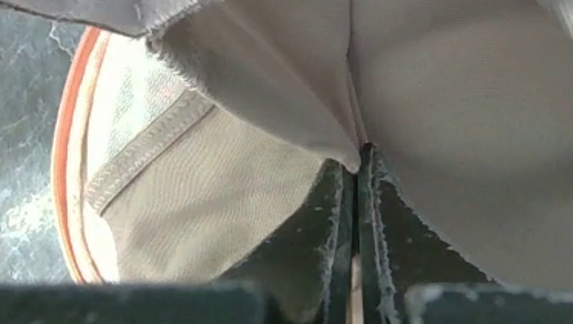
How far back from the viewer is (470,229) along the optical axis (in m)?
0.144

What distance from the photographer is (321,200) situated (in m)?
0.112

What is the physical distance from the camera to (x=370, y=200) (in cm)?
11.2

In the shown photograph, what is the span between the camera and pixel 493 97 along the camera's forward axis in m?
0.139

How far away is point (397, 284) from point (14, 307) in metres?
0.049

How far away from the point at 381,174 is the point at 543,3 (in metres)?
0.075

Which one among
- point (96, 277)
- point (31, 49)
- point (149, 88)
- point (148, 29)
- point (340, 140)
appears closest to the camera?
point (148, 29)

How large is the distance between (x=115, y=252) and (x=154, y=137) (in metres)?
0.035

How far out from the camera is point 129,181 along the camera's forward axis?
0.635ft

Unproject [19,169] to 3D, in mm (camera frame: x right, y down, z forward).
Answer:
(-109, 2, 290)

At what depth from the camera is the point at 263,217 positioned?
0.555 feet

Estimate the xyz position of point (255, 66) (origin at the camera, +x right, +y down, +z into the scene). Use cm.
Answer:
(-0.5, -1.8, 12.2)

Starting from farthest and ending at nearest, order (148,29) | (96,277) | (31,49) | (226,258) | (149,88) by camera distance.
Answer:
(31,49), (149,88), (96,277), (226,258), (148,29)

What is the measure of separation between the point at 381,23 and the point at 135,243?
93 millimetres

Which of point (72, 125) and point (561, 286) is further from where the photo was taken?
point (72, 125)

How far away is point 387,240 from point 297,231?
0.013 meters

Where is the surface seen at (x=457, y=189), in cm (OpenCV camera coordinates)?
(3.7, 0.6, 14.4)

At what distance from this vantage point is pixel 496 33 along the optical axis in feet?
0.462

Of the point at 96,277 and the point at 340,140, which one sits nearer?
the point at 340,140

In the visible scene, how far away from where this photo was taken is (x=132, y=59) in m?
0.227

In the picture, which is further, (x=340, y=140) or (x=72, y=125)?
(x=72, y=125)

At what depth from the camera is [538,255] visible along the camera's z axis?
0.141m

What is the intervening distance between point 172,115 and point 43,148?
123 mm
